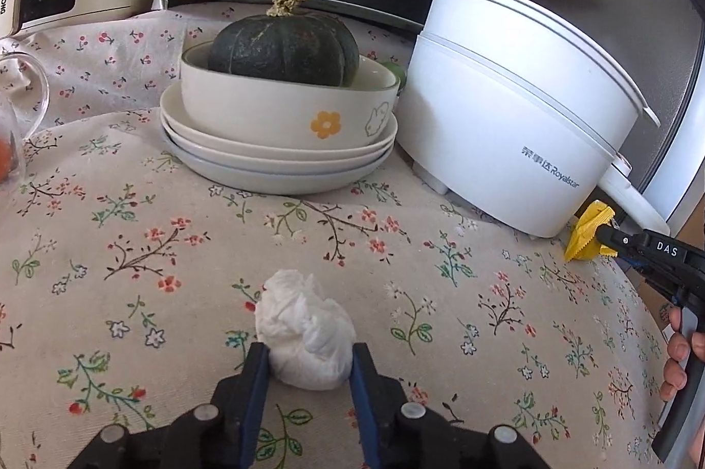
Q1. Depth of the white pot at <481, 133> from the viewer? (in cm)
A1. 18.4cm

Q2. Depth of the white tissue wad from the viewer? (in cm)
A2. 10.8cm

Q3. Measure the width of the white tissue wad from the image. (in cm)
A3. 3.8cm

